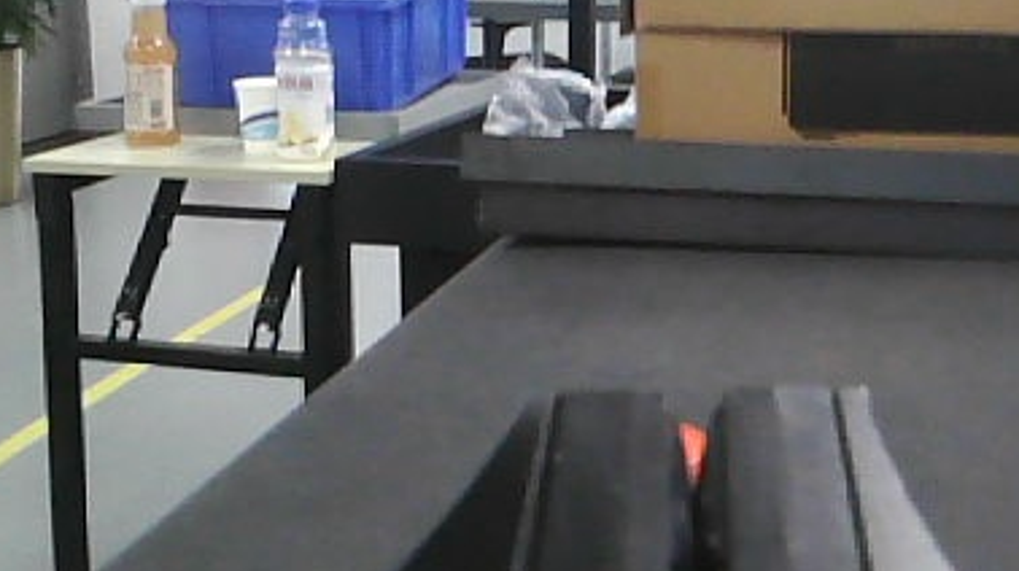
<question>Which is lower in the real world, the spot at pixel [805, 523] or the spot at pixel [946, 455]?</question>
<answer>spot at pixel [946, 455]</answer>
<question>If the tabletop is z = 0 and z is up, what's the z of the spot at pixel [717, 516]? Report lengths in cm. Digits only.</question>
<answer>21</answer>
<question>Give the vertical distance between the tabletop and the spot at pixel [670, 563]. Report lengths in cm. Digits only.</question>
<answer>21</answer>
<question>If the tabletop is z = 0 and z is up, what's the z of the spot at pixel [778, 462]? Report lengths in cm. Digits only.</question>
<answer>21</answer>
